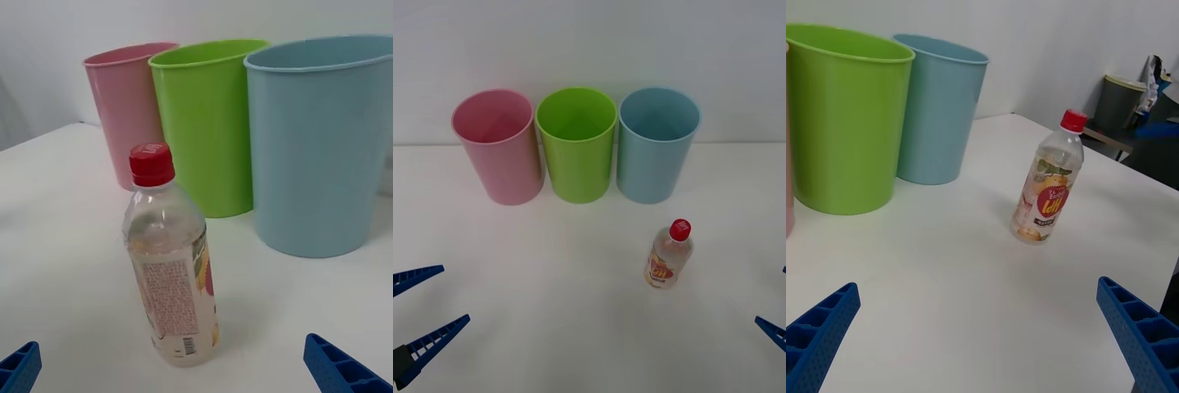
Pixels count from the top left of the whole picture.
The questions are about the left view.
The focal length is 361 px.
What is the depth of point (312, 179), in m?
0.378
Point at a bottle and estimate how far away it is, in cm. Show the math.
Pixel: (171, 257)
Edge pixels: (131, 261), (207, 248)
Size in the image = √((207 − 131)² + (261 − 248)²) = 77 px
Physical size ≈ 6.2 cm
Depth = focal length × physical size ÷ size in the image = 361 × 6.2 ÷ 77 = 29.1 cm
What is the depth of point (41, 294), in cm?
46.5
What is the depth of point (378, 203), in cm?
51.4
